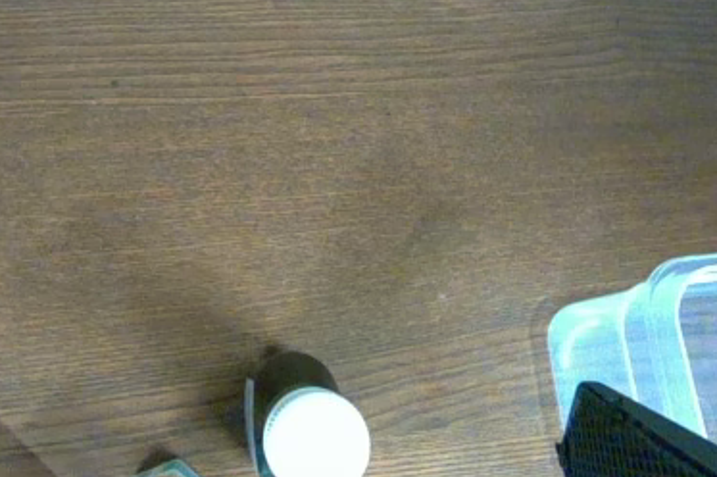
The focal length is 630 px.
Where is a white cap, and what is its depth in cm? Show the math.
Location: (316, 431)
Endpoints: (264, 443), (370, 443)
Span in the image = 370 - 264 = 106 px
Physical span: about 3.1 cm
Distance = focal length * physical span / span in the image = 630 * 3.1 / 106 = 18.4 cm
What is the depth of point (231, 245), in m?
0.305
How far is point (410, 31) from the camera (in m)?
0.344
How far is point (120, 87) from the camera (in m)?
0.323
